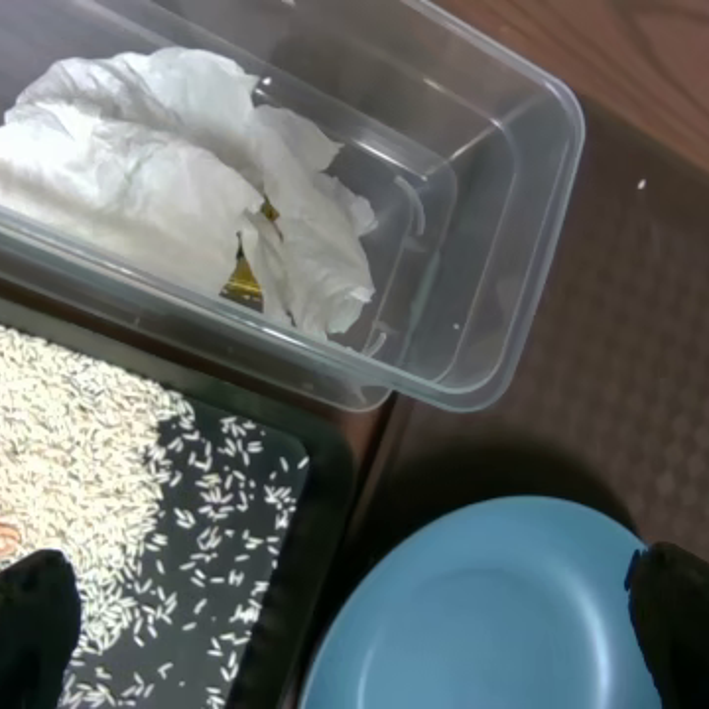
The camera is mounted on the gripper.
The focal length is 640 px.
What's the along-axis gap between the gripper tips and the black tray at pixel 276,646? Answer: 130 mm.
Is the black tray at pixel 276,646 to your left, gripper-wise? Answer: Yes.
